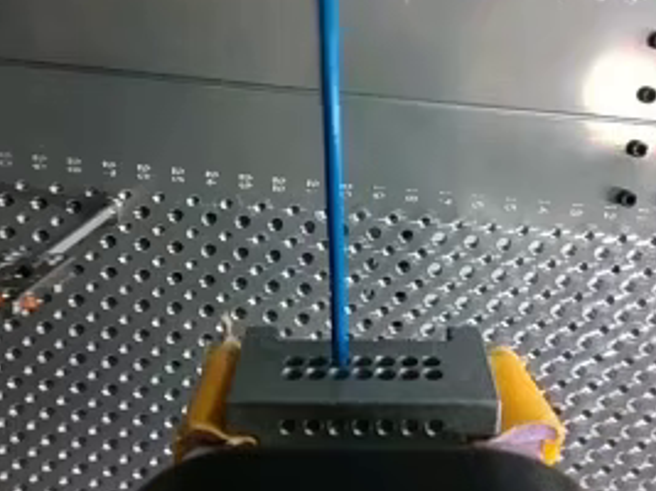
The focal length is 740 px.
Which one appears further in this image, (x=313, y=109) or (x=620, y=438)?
(x=620, y=438)

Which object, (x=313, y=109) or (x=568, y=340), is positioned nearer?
(x=313, y=109)

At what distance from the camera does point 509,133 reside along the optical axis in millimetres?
430

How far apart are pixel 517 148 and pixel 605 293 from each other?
0.109 metres

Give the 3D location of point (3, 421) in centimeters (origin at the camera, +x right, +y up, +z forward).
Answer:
(-21.3, -11.6, 49.3)

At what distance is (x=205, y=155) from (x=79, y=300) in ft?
0.407

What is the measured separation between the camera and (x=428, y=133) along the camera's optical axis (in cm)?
43.1

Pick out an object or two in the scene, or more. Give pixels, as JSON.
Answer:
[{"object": "dark grey connector", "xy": [364, 379]}]

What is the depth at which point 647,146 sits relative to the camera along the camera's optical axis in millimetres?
424

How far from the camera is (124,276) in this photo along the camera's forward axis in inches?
18.09

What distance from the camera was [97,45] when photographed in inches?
16.59

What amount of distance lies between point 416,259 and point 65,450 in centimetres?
26.5

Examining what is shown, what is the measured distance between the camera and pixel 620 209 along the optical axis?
0.441 m

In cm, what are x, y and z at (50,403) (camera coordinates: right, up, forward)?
(-18.0, -10.3, 48.5)

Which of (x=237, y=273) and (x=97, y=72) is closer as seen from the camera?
(x=97, y=72)

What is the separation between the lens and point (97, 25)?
1.372 ft

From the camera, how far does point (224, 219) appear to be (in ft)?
1.470

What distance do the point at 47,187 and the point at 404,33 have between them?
0.743ft
